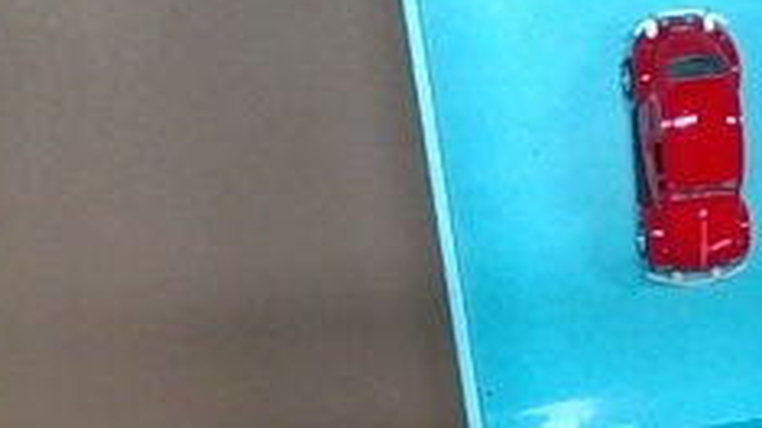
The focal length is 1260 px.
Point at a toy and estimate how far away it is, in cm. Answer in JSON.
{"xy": [692, 154], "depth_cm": 51.4}
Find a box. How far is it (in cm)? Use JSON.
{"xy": [442, 205], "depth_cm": 46.8}
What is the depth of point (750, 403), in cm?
57.2
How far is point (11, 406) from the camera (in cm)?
57.9
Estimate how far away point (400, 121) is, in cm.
55.3
